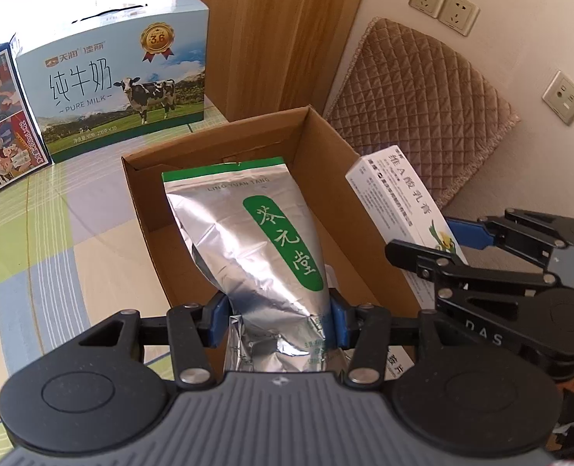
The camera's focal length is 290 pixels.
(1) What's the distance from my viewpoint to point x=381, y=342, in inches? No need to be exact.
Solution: approximately 3 inches
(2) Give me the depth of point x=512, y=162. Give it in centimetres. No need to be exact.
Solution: approximately 49 centimetres
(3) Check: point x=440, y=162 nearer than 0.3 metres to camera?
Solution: no
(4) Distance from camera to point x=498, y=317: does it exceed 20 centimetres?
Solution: no
